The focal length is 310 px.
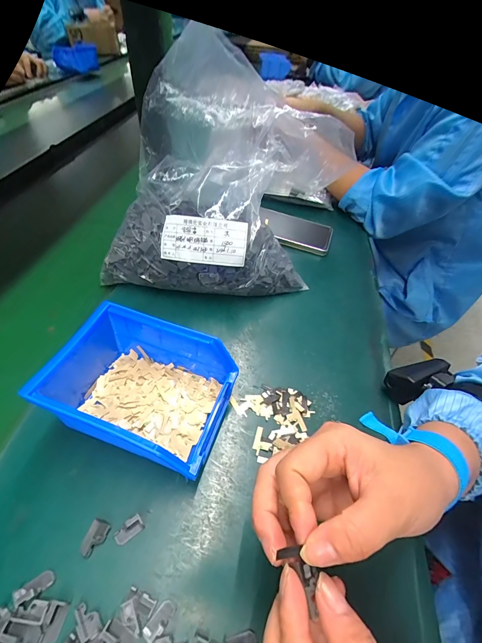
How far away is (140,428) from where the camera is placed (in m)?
0.28

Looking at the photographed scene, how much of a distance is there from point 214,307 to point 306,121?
0.26 meters

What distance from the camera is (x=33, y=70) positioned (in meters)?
1.13

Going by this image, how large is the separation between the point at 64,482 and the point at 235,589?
15.5 centimetres

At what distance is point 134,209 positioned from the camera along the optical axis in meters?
0.41

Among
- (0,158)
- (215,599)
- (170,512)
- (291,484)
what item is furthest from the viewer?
(0,158)

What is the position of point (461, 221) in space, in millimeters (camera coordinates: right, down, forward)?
(415, -189, 577)

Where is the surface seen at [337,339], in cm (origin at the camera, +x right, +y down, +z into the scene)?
(12.0, 2.2, 38.2)

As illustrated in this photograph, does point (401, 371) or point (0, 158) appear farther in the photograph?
point (0, 158)

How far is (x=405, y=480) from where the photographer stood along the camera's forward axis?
16.9cm

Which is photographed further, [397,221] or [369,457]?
[397,221]

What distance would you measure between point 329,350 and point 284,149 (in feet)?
0.84

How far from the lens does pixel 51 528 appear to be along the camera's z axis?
23.1 centimetres

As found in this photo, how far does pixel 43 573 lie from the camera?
21.3 centimetres

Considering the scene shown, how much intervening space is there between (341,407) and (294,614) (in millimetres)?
209

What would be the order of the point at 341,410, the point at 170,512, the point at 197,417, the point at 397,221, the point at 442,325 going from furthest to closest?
the point at 442,325
the point at 397,221
the point at 341,410
the point at 197,417
the point at 170,512

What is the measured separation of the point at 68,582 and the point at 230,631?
115 millimetres

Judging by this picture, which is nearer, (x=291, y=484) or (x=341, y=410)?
(x=291, y=484)

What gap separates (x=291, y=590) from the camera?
5.64 inches

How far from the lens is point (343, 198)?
0.56m

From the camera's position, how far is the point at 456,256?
2.087ft

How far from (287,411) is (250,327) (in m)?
0.11

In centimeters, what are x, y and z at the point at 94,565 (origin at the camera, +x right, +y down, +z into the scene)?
(-10.4, 17.4, 21.9)
